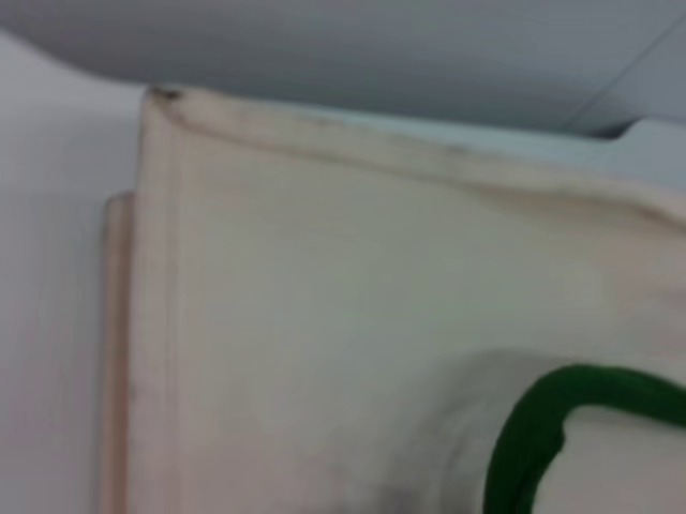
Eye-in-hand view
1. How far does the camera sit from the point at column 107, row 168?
about 396 millimetres
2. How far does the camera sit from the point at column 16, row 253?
about 350 millimetres
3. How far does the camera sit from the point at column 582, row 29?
about 487 millimetres
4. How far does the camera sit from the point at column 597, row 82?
about 548 millimetres
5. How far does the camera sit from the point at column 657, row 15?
about 486 millimetres
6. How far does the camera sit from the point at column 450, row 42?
about 479 millimetres
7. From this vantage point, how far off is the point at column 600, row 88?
about 557 millimetres
